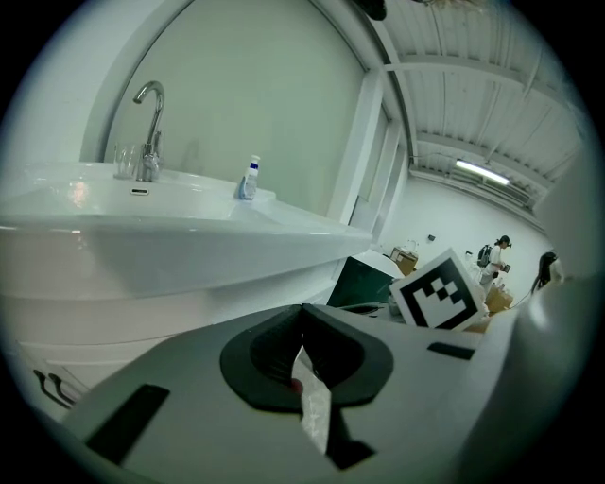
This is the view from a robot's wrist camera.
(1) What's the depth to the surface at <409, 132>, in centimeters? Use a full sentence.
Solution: Along the camera's viewing axis, the surface at <409, 132> is 189.8 cm out.
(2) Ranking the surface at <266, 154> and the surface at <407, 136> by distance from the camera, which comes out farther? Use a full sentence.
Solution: Checking the surface at <266, 154> against the surface at <407, 136>, the farther from the camera turns out to be the surface at <407, 136>.
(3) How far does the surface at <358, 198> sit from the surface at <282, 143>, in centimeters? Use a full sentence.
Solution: The estimated distance from the surface at <358, 198> to the surface at <282, 143> is 169.3 cm.
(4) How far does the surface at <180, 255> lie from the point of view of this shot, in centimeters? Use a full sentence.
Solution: The surface at <180, 255> appears at a camera distance of 7.0 cm.
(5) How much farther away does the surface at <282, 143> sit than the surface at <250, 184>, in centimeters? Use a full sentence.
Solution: Compared with the surface at <250, 184>, the surface at <282, 143> is farther from the lens by 26.1 cm.
